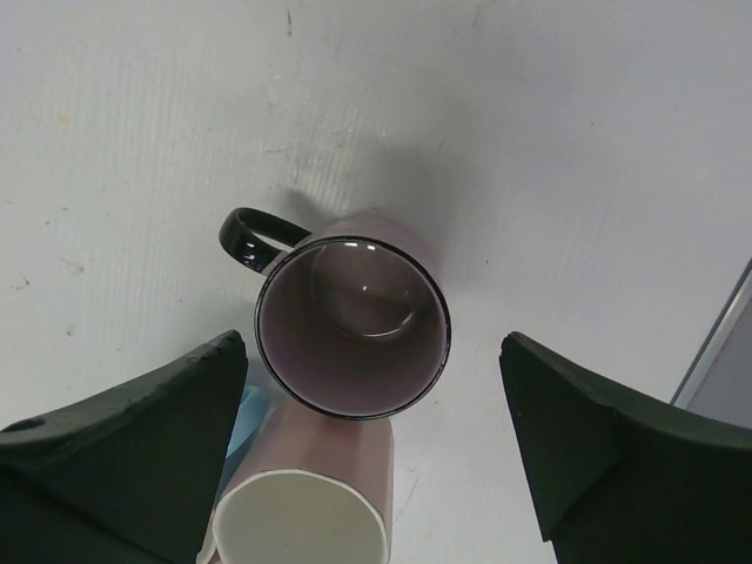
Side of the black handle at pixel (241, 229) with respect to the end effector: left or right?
The black handle at pixel (241, 229)? left.

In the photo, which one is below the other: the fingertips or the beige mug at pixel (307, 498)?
The beige mug at pixel (307, 498) appears below the fingertips in the photo.

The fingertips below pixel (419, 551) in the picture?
No.

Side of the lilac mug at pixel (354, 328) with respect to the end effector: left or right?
The lilac mug at pixel (354, 328)? left.

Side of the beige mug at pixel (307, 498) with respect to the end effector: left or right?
The beige mug at pixel (307, 498)? left.

